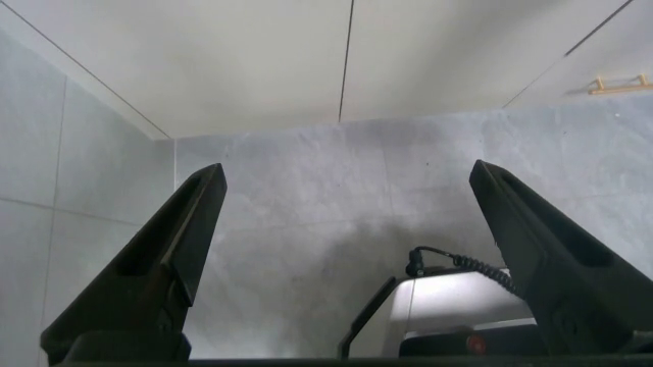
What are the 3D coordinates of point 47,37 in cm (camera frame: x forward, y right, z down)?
(44.2, -36.7, -20.0)

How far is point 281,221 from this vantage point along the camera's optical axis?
0.863m

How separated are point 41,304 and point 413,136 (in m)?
0.832

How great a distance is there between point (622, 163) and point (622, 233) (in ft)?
0.646

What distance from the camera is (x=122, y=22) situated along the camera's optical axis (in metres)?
0.431

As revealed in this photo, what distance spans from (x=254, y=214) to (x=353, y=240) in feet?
0.867

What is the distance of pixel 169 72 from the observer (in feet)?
1.783

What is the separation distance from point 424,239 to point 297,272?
339mm

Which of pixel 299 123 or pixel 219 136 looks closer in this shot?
pixel 299 123

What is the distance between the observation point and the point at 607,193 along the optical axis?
2.952ft

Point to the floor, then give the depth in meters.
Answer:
(337, 234), 0.857 meters

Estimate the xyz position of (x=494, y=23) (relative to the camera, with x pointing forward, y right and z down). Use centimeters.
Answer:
(51.4, 26.9, -25.5)

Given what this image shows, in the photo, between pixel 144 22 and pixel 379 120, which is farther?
pixel 379 120

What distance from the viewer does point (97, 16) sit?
1.366ft

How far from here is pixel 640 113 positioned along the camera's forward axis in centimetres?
94.0

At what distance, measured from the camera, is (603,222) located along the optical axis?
888 mm

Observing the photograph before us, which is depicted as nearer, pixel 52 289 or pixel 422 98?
pixel 52 289

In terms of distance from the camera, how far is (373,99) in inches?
28.31
